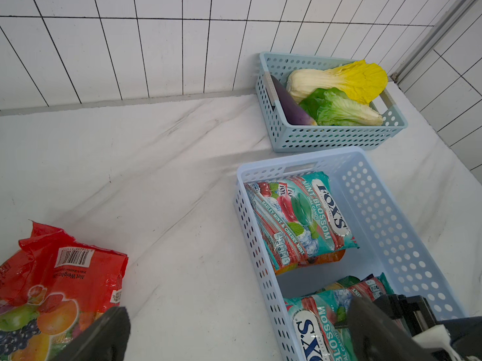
Seen from the wrist camera, the crumpled red candy bag seen at 37,290 is offset from the fingertips by 8.4 inches to the left.
Along the tool axis, the crumpled red candy bag seen at 37,290 sits beyond the tool tip by 4.4 inches.
